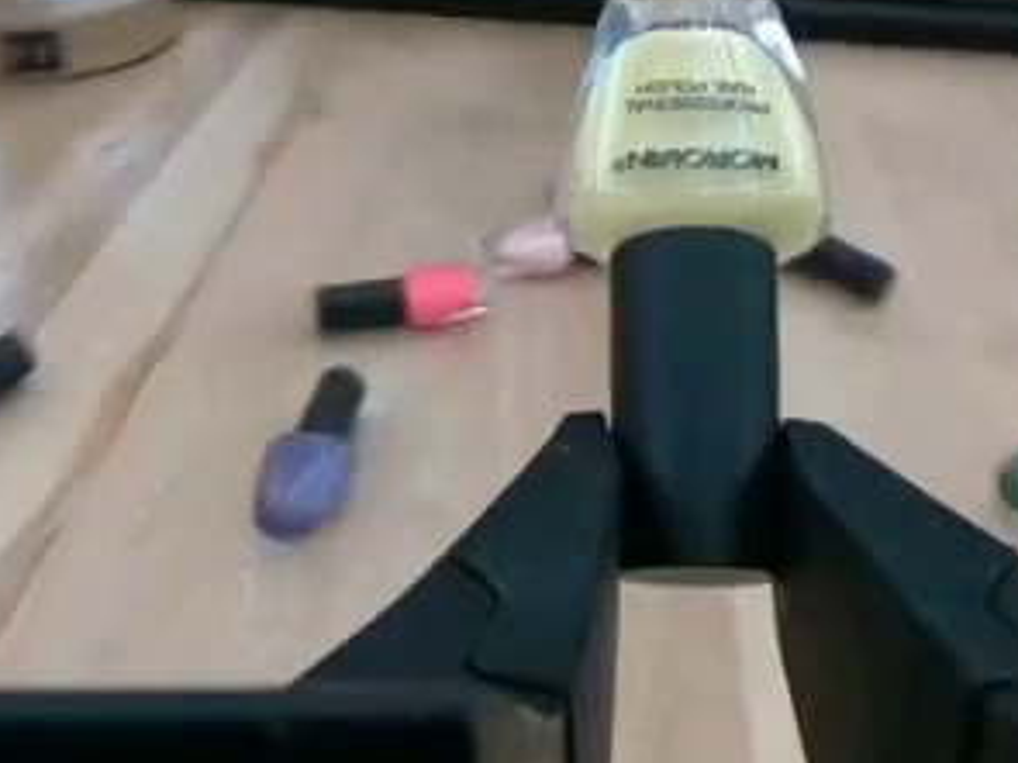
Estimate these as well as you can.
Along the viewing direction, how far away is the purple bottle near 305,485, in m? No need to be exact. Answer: It's roughly 0.31 m from the lens.
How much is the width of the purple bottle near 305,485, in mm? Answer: Somewhere near 24 mm.
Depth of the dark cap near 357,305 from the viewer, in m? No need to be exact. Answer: Somewhere near 0.39 m.
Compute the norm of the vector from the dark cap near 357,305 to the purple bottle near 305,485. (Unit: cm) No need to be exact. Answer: They're about 9 cm apart.
